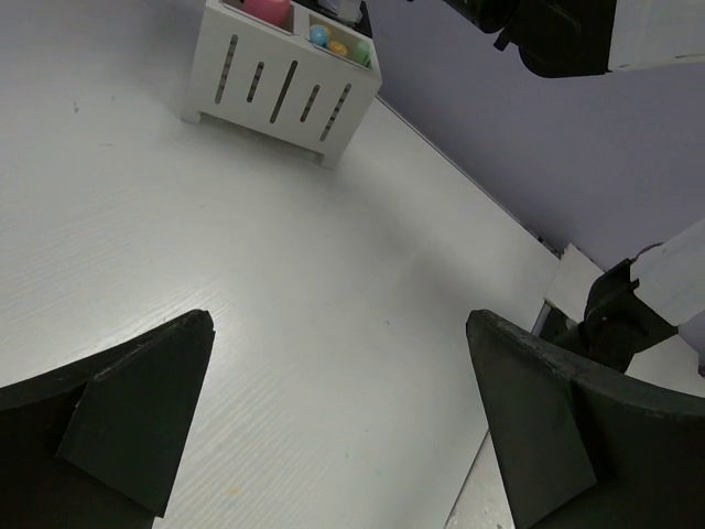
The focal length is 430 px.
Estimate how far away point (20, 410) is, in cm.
6.7
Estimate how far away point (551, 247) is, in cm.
74.1
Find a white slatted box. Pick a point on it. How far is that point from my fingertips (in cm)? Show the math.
Where the fingertips would meet: at (338, 317), depth ≈ 14.9 cm
White slatted box: at (260, 77), depth ≈ 44.5 cm
Ahead = object depth - fingertip depth = 44.5 - 14.9 = 29.6 cm
Right of the fingertips ≈ -9.3 cm
Down from the fingertips ≈ -21.7 cm
Total distance = √(ahead² + right² + down²) = √(29.6² + (-9.3)² + (-21.7)²) = 37.9 cm
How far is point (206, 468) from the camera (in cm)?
28.1
